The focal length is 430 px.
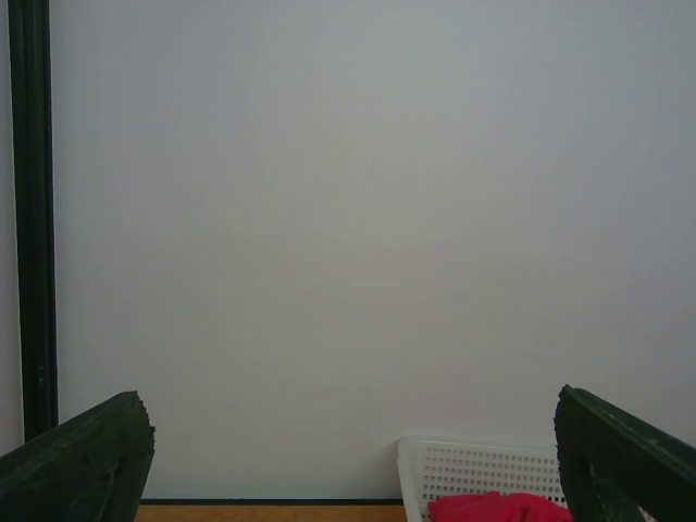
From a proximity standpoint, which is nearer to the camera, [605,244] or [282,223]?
[282,223]

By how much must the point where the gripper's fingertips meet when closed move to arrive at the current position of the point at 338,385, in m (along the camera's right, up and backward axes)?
(-0.010, -0.150, -0.545)

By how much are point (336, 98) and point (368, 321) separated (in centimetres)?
31.0

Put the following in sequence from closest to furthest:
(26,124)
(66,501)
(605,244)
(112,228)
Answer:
1. (66,501)
2. (26,124)
3. (112,228)
4. (605,244)

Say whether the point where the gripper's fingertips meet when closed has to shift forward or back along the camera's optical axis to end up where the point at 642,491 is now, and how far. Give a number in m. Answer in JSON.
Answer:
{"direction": "back", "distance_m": 0.028}

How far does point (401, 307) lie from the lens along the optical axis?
625mm

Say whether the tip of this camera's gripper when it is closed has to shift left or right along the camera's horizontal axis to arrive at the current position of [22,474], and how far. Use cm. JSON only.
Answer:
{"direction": "left", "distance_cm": 4.7}

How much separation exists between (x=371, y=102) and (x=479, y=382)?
0.451 m

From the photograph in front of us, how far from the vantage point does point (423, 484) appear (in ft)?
2.293

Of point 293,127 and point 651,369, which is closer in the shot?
point 293,127

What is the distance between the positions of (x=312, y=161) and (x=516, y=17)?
12.82 inches

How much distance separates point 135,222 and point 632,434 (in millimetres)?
584

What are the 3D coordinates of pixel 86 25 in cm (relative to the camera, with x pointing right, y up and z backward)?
(-30.4, 27.9, -49.5)

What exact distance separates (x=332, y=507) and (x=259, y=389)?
0.683ft

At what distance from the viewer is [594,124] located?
59.5cm

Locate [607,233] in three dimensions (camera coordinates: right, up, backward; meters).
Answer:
(0.398, 0.044, -0.638)

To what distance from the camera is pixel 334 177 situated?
1.870 feet

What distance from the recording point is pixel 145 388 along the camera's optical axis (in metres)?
0.601

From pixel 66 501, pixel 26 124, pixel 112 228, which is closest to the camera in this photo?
pixel 66 501

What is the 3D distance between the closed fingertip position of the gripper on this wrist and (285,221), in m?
0.495

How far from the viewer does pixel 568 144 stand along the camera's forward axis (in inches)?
23.50

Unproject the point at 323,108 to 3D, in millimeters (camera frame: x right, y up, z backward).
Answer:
(-27, 199, -548)

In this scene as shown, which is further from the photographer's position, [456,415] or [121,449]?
[456,415]

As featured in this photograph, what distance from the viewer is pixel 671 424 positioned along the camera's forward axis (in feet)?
2.430

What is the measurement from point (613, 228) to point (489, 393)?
316 millimetres

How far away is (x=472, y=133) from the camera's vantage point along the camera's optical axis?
57.8 centimetres

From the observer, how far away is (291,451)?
652 millimetres
